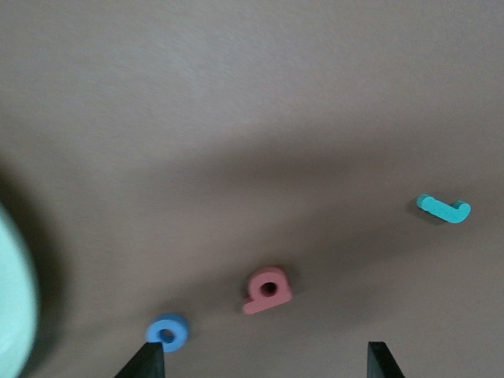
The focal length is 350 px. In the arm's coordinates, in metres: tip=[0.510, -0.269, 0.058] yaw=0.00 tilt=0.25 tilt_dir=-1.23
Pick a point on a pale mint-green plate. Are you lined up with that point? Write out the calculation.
Pale mint-green plate: pixel (19, 289)
Going straight down, the gripper lands at: (263, 287)
Gap right in the picture ≈ -0.136 m
Gap up in the picture ≈ 0.015 m
Picture right, in the arm's axes = (cos(yaw), sin(yaw)) = (cos(0.00), sin(0.00)) = (1.000, 0.000)
Picture up, in the arm's axes = (-sin(yaw), cos(yaw)) = (0.000, 1.000)
Move = gap right × picture right + gap up × picture up = -0.136 × (1.000, 0.000) + 0.015 × (0.000, 1.000) = (-0.136, 0.015) m
Goal = tip + move = (0.510, -0.269) + (-0.136, 0.015) = (0.374, -0.254) m
Length of the move = √((-0.136)² + 0.015²) = 0.137 m
Lined up (within 0.02 m)? 0.137 ≥ 0.02, so no
